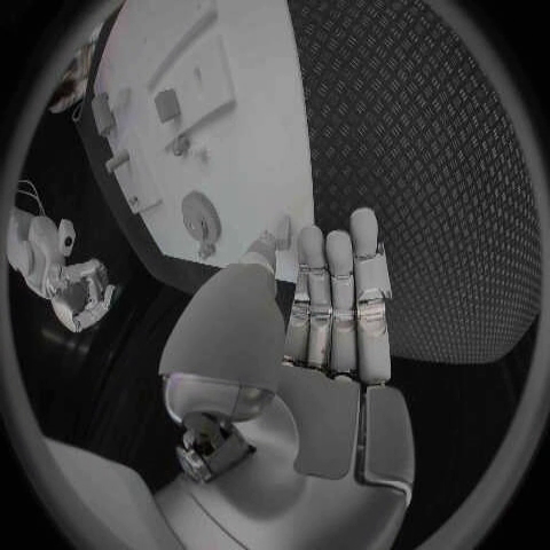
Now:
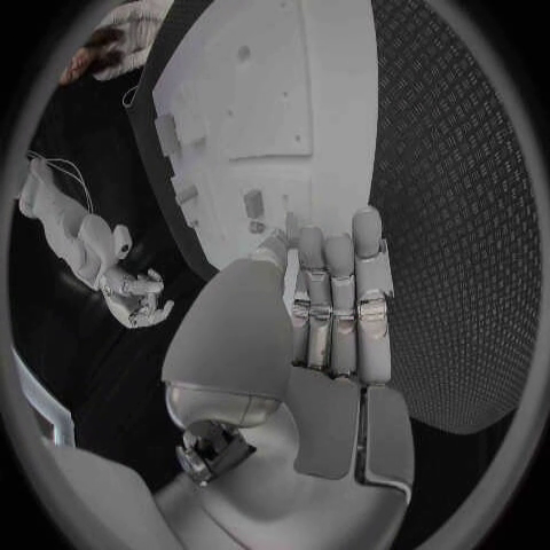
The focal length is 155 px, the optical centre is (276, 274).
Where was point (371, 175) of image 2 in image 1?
out of view
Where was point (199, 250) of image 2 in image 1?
[153, 244]
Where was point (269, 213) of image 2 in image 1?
[188, 112]
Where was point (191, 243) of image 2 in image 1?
[145, 241]
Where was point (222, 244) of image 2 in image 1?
[164, 212]
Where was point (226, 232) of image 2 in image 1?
[162, 188]
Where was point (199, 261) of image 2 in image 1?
[158, 261]
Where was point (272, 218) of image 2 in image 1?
[191, 116]
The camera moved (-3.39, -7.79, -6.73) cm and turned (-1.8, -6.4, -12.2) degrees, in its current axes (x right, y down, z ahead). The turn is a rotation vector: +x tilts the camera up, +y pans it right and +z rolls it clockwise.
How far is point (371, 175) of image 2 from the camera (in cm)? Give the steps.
Same point in image 1: out of view, so can't triangulate
Depth by eye ≈ 9.5 cm
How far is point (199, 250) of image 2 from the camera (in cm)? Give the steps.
Same point in image 1: (153, 244)
Lens distortion: too large to triangulate
Depth by eye ≈ 41.7 cm
